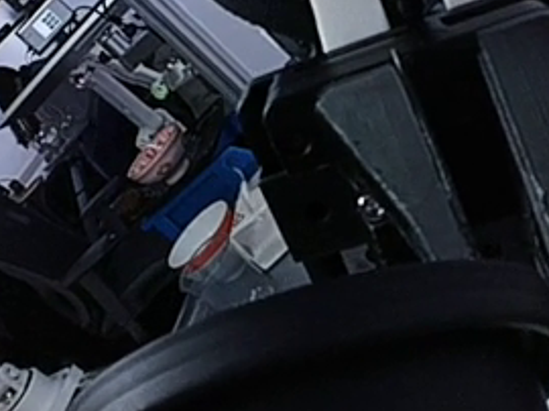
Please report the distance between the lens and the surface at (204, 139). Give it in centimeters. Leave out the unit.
111.3

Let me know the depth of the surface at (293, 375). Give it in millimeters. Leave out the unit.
87

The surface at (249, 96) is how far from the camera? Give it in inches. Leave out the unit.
6.8

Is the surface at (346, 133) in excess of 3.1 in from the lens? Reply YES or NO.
YES

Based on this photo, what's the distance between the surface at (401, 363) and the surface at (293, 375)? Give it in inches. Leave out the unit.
0.5

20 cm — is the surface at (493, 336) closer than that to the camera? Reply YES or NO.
YES

